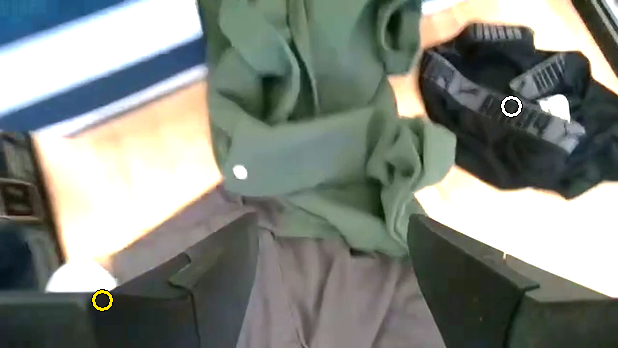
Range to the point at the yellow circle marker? around 3.5 centimetres
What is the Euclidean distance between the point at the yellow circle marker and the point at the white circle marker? around 43.0 centimetres
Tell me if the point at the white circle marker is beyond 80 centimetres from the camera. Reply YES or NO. NO
